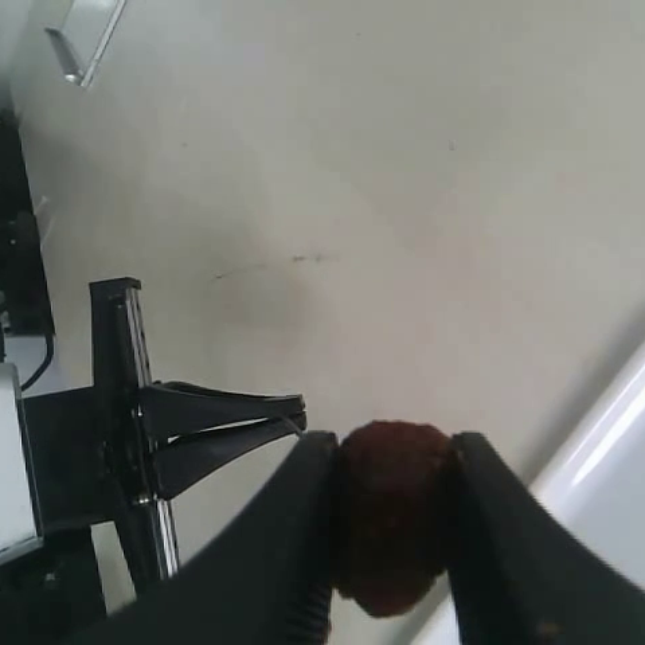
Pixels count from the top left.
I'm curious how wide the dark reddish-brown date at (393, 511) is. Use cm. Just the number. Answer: 1.9
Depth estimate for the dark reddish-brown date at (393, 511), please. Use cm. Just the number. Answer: 10.1
